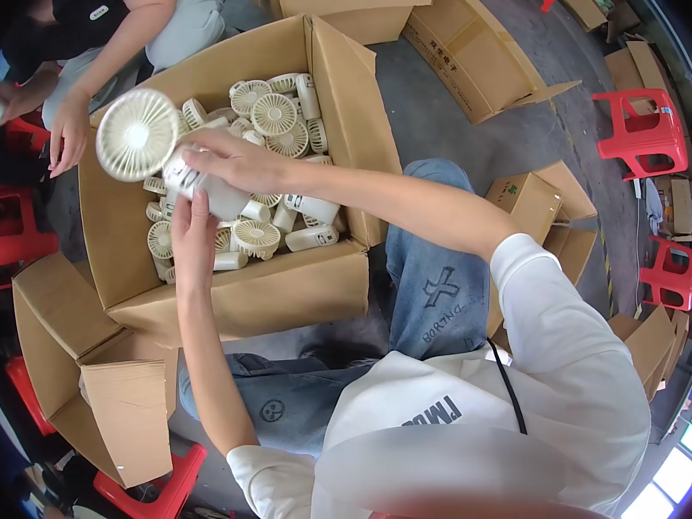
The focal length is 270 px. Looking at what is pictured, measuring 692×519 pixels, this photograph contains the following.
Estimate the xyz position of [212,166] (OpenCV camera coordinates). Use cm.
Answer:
(-12.5, -8.7, 21.6)

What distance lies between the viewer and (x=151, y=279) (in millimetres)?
496

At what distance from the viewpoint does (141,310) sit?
37.0 centimetres

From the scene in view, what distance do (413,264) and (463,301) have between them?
8.7cm

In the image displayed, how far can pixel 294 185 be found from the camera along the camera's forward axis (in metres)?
0.253

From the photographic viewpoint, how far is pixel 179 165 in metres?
0.218

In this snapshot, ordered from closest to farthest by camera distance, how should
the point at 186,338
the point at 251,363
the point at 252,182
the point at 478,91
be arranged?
the point at 252,182 → the point at 186,338 → the point at 251,363 → the point at 478,91

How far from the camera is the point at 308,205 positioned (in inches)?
19.49

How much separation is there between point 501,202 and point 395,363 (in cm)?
50.2

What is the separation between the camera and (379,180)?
0.826ft

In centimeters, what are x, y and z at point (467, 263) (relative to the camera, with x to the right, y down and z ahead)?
(16.1, 0.5, 32.6)

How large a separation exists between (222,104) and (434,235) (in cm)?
53.6

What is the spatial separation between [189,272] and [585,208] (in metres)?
0.807

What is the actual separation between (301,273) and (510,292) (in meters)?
0.288

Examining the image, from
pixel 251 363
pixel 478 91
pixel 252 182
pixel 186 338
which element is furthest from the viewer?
pixel 478 91

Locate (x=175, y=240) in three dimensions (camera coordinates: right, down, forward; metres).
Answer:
(-0.183, -0.021, 0.243)

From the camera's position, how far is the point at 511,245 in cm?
24.0

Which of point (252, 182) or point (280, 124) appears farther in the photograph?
point (280, 124)

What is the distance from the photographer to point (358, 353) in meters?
0.660

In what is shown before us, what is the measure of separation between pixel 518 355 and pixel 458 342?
13.7 cm

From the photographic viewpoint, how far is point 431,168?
31.2cm

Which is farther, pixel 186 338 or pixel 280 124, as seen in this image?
pixel 280 124
